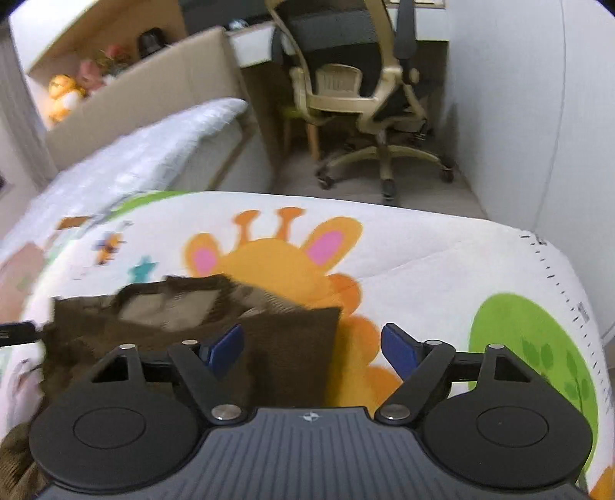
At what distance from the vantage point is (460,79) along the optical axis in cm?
90.4

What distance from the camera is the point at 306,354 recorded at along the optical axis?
16.5 cm

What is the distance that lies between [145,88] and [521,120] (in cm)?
147.5

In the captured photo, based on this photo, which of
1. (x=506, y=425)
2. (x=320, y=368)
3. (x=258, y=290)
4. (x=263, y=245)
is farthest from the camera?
(x=263, y=245)

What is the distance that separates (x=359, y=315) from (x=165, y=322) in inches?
6.18

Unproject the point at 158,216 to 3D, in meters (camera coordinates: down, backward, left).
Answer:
(-0.061, -0.344, 0.206)

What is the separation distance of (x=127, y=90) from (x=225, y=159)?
0.741 meters

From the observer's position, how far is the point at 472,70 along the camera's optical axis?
77.2 centimetres

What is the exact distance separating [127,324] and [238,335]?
148 millimetres

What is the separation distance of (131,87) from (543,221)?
1.689m

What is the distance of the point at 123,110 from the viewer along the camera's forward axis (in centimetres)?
105.2

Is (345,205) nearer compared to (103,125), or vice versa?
(345,205)

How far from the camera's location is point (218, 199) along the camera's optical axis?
1.090 ft

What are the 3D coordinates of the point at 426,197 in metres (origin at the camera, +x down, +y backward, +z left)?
(-0.272, -1.130, -0.485)

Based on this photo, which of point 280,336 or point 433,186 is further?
point 433,186

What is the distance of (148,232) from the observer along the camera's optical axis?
32.6cm

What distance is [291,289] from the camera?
219mm

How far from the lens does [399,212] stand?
257 mm

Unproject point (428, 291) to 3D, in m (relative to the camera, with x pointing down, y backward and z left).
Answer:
(0.021, -0.195, -0.083)

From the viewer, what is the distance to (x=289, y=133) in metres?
1.553

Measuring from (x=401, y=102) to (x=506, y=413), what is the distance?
0.988m

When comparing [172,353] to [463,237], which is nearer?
[172,353]

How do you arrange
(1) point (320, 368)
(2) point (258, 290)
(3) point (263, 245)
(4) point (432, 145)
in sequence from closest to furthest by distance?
1. (1) point (320, 368)
2. (2) point (258, 290)
3. (3) point (263, 245)
4. (4) point (432, 145)
